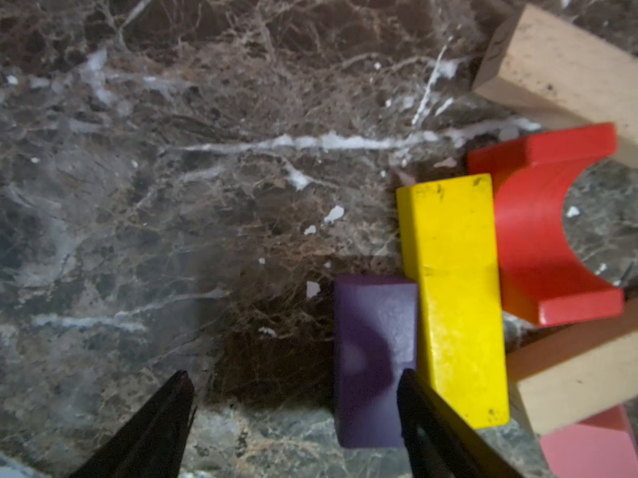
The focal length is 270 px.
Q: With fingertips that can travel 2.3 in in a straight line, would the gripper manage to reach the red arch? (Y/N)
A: N.
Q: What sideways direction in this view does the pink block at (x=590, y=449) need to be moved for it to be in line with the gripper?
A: Left.
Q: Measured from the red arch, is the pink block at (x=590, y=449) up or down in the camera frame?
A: Down.
